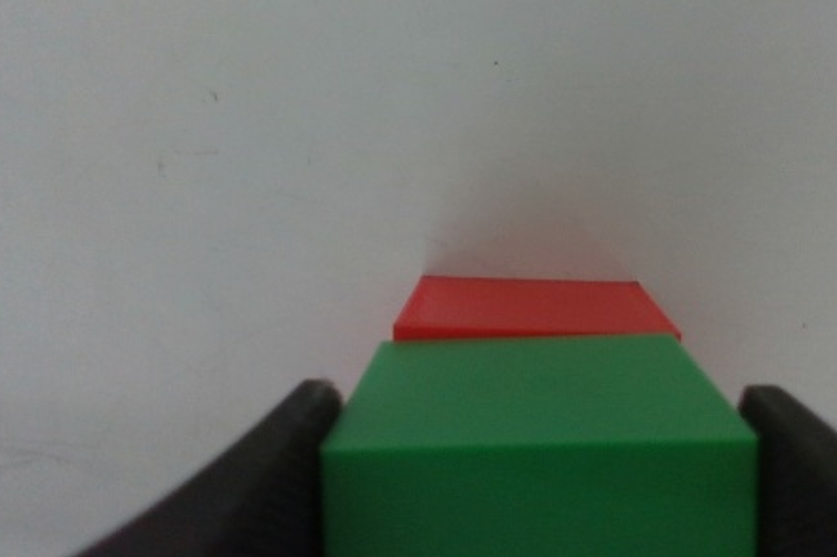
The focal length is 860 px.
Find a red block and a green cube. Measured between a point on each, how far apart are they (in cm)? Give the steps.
Red block: at (459, 308), depth ≈ 17.3 cm
Green cube: at (535, 447), depth ≈ 10.4 cm
Difference across the image ≈ 1.5 cm
Depth difference = 17.3 - 10.4 = 6.9 cm
Total distance = √(difference across the image² + depth difference²) = √(1.5² + 6.9²) = 7.1 cm
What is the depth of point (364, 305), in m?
0.197
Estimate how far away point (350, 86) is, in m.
0.192
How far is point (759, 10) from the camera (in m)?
0.188
